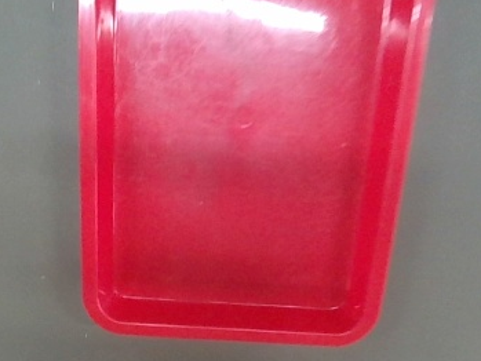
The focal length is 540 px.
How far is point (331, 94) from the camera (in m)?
0.444
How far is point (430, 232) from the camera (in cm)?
48.0
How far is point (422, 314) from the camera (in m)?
0.505
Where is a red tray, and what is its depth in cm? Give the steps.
Position in the image: (252, 57)
Endpoints: (82, 125), (408, 141)
Span in the image = sqrt((408 - 82)^2 + (141 - 125)^2) = 326 px
Actual span ≈ 26.2 cm
Depth = focal length * actual span / span in the image = 540 * 26.2 / 326 = 43.4 cm
